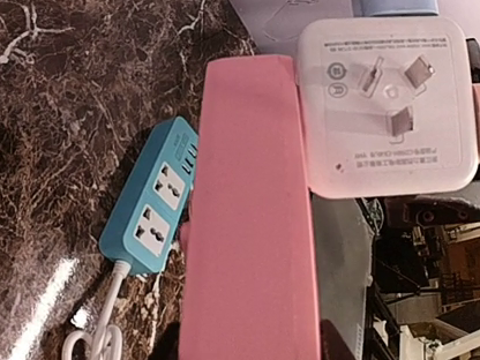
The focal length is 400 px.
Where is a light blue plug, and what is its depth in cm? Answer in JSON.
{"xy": [136, 235], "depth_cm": 29.8}
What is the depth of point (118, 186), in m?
0.337
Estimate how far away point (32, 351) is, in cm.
21.5
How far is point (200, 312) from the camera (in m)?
0.080
